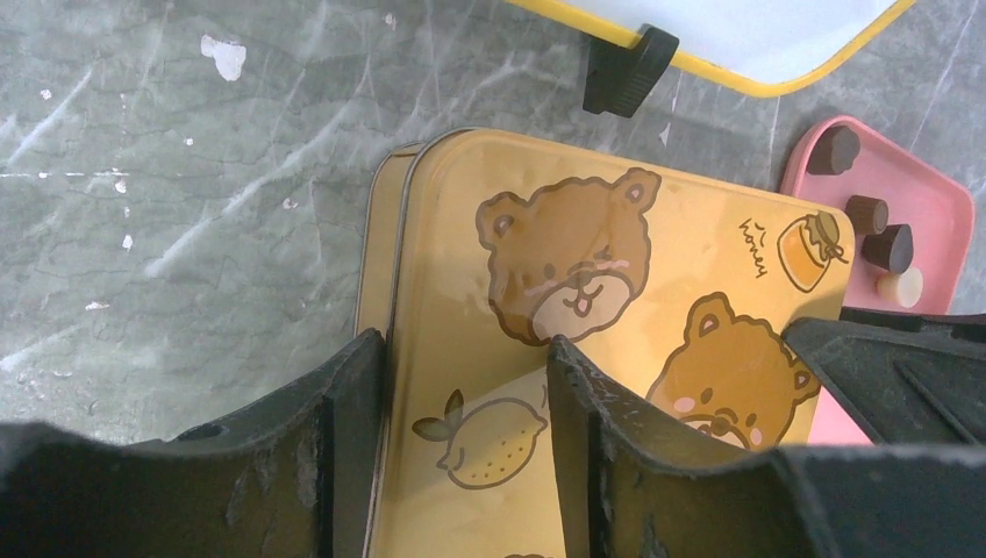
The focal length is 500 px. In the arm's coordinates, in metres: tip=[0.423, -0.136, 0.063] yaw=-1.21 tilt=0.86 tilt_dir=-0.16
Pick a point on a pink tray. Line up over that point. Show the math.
Pink tray: pixel (929, 200)
Spot straight below the gripper: (471, 341)
Gap right in the picture ≈ 0.373 m
Gap up in the picture ≈ 0.043 m
Picture right, in the arm's axes = (cos(yaw), sin(yaw)) = (cos(-1.21), sin(-1.21)) = (0.353, -0.936)
Picture up, in the arm's axes = (-sin(yaw), cos(yaw)) = (0.936, 0.353)
Move = gap right × picture right + gap up × picture up = 0.373 × (0.353, -0.936) + 0.043 × (0.936, 0.353) = (0.172, -0.334) m
Target = tip + move = (0.423, -0.136) + (0.172, -0.334) = (0.595, -0.470) m
Length of the move = √(0.172² + (-0.334)²) = 0.376 m
Lined up before moving (within 0.02 m)? 0.376 ≥ 0.02, so no
